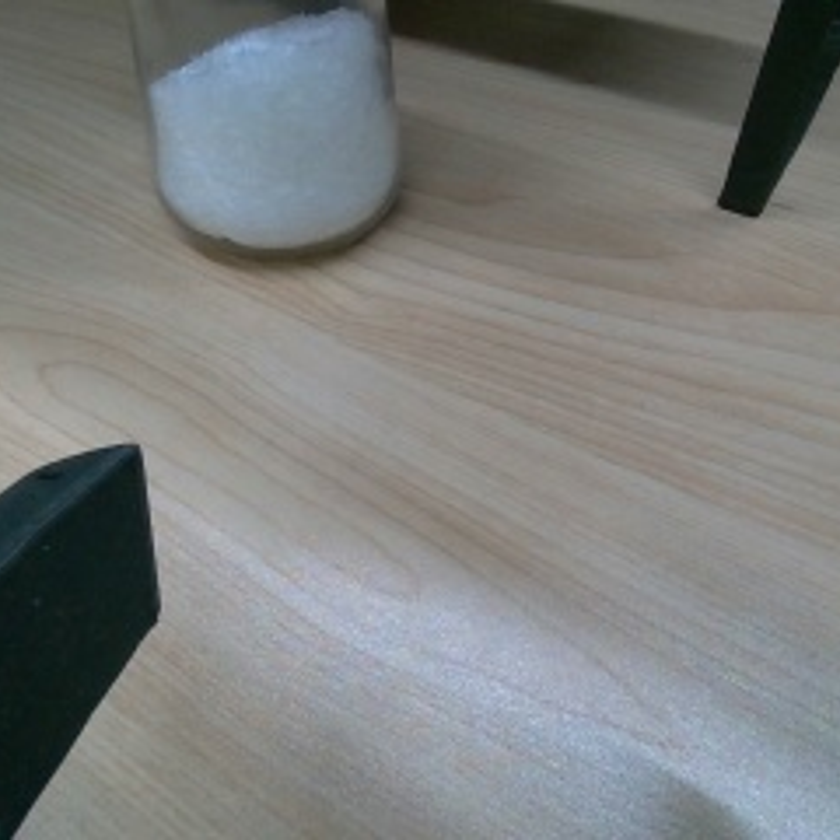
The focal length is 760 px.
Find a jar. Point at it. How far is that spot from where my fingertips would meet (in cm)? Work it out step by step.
Where the fingertips would meet: at (503, 464), depth ≈ 11.2 cm
Jar: at (267, 71), depth ≈ 15.2 cm
Forward = object depth - fingertip depth = 15.2 - 11.2 = 4.0 cm
Right of the fingertips ≈ -4.4 cm
Down from the fingertips ≈ -7.6 cm
Straight-line distance = sqrt(forward^2 + right^2 + down^2) = sqrt(4.0^2 + (-4.4)^2 + (-7.6)^2) = 9.6 cm
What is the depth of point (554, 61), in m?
0.274
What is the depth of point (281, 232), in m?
0.172
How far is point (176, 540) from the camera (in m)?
0.129
